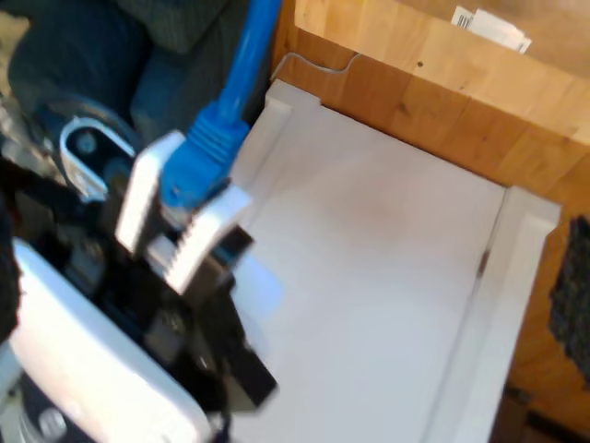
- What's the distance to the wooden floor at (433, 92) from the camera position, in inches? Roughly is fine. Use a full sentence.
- The distance between the lens and the wooden floor at (433, 92) is 76 in.
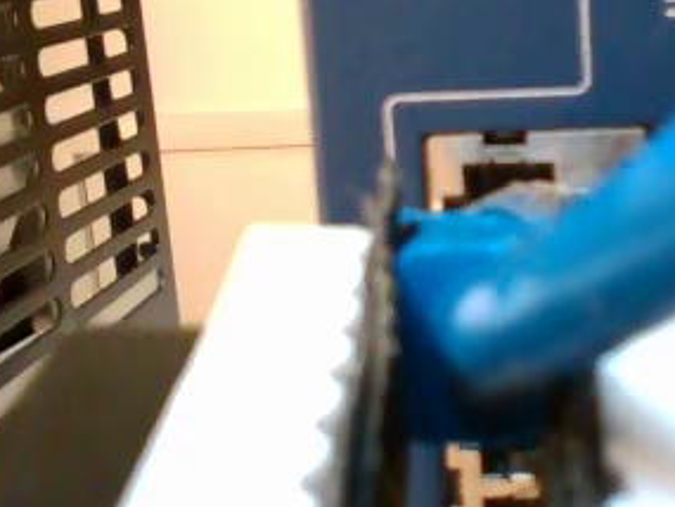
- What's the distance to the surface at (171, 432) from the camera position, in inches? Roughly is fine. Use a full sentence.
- The distance between the lens and the surface at (171, 432) is 3 in.
